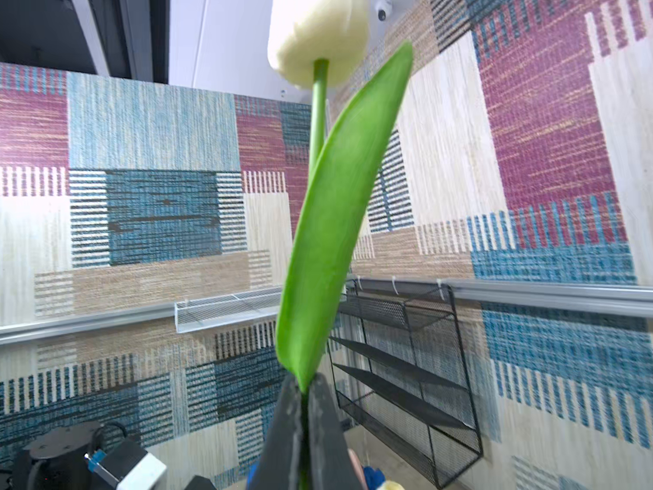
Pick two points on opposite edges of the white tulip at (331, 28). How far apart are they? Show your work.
True size ~ 3.5 cm
Opposite edges: (270, 28), (368, 28)
Size in pixels = 368 - 270 = 98 px
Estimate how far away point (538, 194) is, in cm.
45.1
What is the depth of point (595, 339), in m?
0.41
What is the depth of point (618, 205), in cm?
37.5
